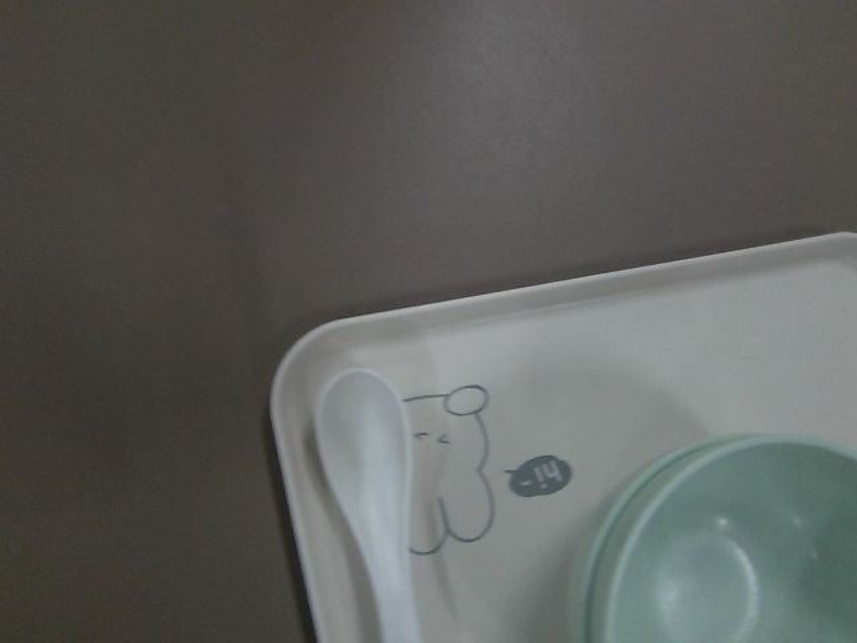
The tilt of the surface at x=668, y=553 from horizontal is 5 deg.
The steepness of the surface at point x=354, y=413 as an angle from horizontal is 3 deg.
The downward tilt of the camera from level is 76 deg.
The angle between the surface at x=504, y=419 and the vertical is 89 deg.
